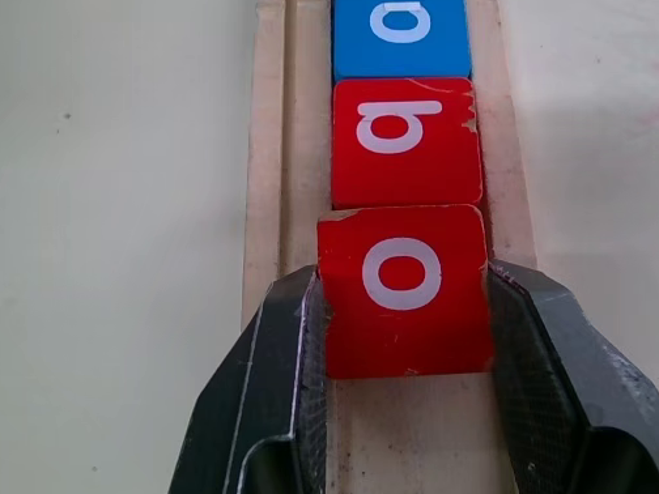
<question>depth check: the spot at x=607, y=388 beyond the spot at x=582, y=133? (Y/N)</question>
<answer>N</answer>
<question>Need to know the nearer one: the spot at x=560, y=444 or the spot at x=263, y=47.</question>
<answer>the spot at x=560, y=444</answer>
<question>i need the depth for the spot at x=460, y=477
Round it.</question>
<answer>approximately 0.09 m</answer>
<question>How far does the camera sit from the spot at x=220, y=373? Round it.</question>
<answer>approximately 0.07 m</answer>
